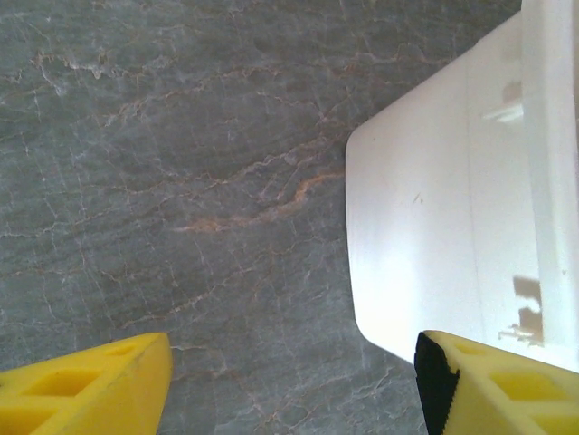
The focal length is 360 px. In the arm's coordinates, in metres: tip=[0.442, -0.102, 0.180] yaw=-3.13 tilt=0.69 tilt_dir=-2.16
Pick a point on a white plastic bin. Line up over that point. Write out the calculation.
White plastic bin: at (463, 195)
Going straight down, the gripper lands at: (190, 293)
Error right in the image ≈ 0.117 m
Error up in the image ≈ 0.055 m
Image right, in the arm's axes = (cos(yaw), sin(yaw)) = (cos(-3.13), sin(-3.13)) = (-1.000, -0.012)
Image up, in the arm's axes = (-sin(yaw), cos(yaw)) = (0.012, -1.000)
Move = error right × image right + error up × image up = 0.117 × (-1.000, -0.012) + 0.055 × (0.012, -1.000) = (-0.116, -0.056) m
Goal = tip + move = (0.442, -0.102) + (-0.116, -0.056) = (0.326, -0.158) m
Distance to move = √((-0.116)² + (-0.056)²) = 0.129 m
Lined up before moving (within 0.02 m)? 0.129 ≥ 0.02, so no
